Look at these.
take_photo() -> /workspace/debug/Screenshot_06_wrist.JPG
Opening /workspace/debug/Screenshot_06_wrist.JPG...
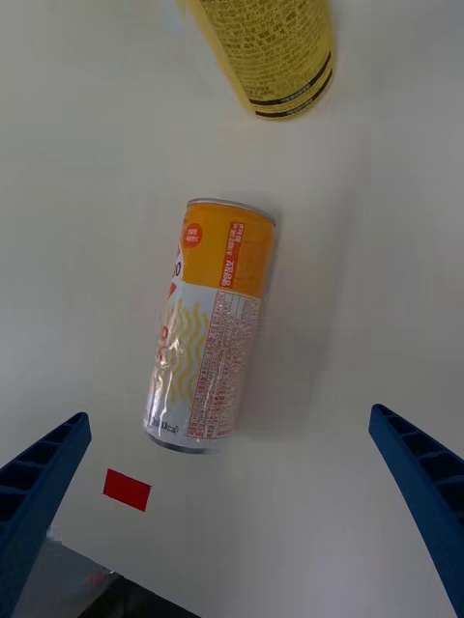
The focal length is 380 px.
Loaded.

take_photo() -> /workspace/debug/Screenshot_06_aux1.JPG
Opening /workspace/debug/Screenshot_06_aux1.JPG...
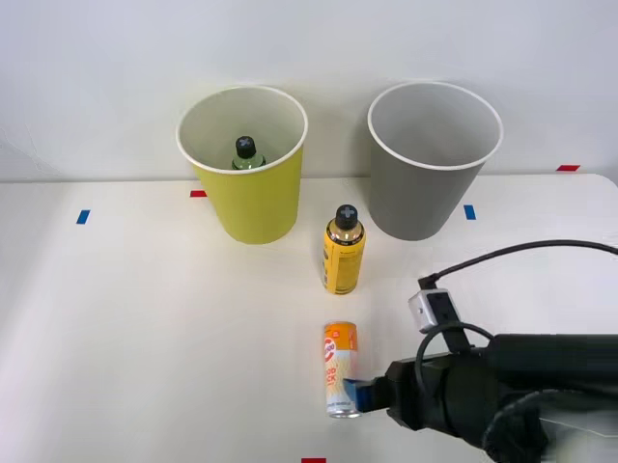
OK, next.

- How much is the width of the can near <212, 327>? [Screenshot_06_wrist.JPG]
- Approx. 5.2 centimetres.
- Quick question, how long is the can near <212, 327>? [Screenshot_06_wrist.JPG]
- Approx. 13.1 centimetres.
